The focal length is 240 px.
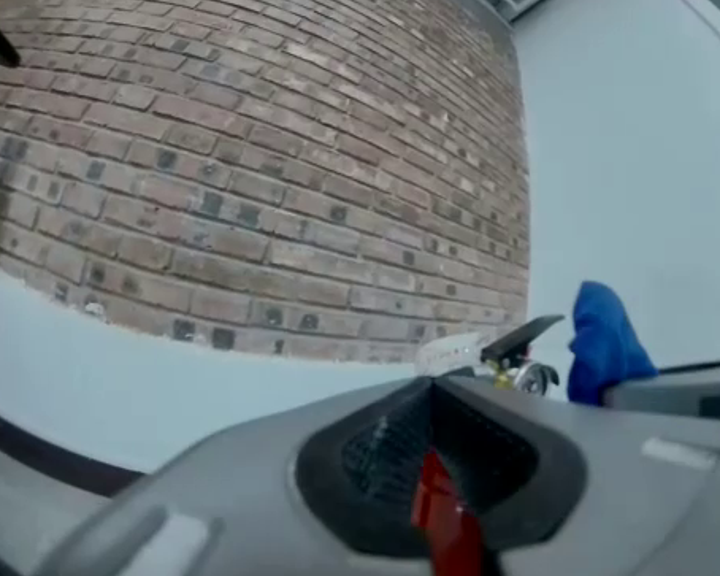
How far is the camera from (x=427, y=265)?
1.948 feet

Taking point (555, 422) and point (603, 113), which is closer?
point (555, 422)

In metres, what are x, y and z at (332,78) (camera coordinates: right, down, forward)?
(-0.099, -0.522, 0.487)

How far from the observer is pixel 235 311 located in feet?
1.448

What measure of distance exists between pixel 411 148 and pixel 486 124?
42.3 cm

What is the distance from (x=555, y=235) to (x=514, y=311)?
1.107 feet

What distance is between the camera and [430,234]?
1.958 ft

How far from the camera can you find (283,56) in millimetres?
438

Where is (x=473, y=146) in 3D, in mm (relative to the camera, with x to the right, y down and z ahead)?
(369, -483, 663)

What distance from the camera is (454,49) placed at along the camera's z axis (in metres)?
0.639

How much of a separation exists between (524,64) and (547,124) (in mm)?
560

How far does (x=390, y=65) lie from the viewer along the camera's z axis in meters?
0.543

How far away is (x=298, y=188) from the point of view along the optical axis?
0.477 metres

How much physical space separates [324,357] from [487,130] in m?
0.930

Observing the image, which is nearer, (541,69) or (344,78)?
(344,78)

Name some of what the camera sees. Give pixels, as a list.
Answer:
- cloth (601, 341)

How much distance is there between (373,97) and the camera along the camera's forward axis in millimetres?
529

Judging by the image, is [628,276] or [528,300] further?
[528,300]
